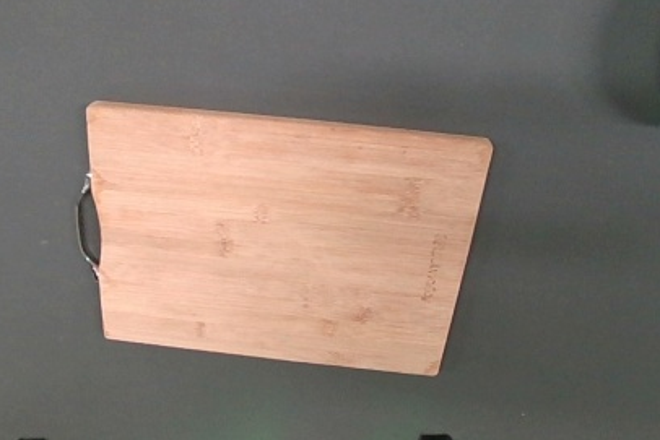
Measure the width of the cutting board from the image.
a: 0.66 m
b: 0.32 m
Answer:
b: 0.32 m
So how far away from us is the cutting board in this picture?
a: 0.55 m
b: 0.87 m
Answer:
a: 0.55 m
